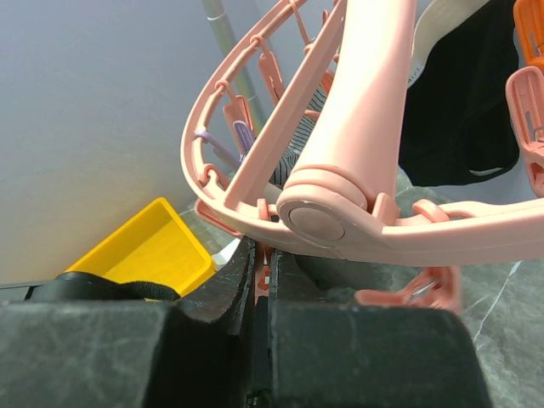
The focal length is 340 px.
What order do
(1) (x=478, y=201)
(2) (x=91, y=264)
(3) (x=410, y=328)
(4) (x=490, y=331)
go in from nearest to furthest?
(3) (x=410, y=328) < (4) (x=490, y=331) < (1) (x=478, y=201) < (2) (x=91, y=264)

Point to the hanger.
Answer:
(358, 162)

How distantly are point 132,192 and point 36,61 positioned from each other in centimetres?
27.4

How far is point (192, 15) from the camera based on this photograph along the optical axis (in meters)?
0.59

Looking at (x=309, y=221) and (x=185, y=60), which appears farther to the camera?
(x=185, y=60)

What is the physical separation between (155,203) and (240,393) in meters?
0.67

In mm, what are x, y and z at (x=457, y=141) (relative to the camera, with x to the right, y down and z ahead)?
(208, -70, 384)

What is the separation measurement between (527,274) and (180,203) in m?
0.65

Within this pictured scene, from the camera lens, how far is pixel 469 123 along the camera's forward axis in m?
0.37

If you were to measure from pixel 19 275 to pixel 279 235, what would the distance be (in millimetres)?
731

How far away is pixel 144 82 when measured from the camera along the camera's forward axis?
1.969 ft

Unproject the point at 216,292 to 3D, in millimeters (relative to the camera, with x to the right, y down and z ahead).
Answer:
(-16, 23, 84)

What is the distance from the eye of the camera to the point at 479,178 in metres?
0.42

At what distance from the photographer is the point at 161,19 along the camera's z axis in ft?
1.87

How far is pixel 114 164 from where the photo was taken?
639 millimetres

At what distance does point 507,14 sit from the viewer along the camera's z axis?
30.0 centimetres

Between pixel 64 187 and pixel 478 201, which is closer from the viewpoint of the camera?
pixel 478 201

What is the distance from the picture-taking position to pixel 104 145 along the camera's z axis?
2.012 feet

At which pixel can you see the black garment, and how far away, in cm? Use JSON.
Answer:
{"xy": [458, 111], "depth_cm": 36.8}
